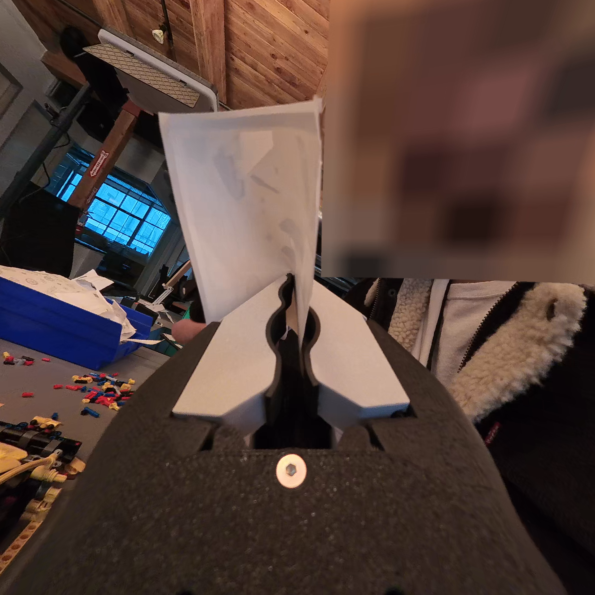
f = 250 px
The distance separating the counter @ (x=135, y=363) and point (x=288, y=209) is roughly 0.654m.
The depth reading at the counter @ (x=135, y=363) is 0.602m.
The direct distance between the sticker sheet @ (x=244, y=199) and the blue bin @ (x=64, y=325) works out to 0.546m.
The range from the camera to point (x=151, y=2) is 2.628m.
